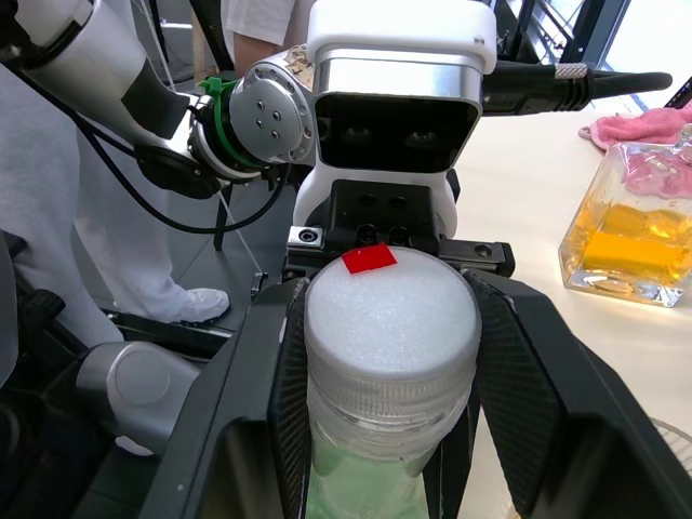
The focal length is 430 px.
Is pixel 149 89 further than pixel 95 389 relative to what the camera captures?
No

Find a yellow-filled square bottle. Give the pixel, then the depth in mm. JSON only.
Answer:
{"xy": [634, 231], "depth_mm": 328}

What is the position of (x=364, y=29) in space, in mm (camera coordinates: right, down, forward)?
(5, -49, 91)

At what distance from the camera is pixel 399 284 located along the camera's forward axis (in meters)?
0.091

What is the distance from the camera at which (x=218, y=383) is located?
6.3 centimetres

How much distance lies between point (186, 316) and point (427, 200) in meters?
1.082

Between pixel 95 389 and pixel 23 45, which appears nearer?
pixel 23 45

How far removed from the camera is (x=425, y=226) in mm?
132

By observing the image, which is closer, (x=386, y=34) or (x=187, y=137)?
(x=386, y=34)

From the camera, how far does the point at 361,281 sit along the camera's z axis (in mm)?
92

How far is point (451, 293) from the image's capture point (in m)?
0.089

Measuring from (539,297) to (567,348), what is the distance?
14 millimetres

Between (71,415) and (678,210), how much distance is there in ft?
1.717

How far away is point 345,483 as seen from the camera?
105 mm

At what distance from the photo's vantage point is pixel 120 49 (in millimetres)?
257

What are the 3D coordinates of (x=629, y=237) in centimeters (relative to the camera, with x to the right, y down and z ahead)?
(22.8, -1.5, 33.2)

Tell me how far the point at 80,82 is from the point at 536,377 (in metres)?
0.289

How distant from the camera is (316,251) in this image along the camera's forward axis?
131mm
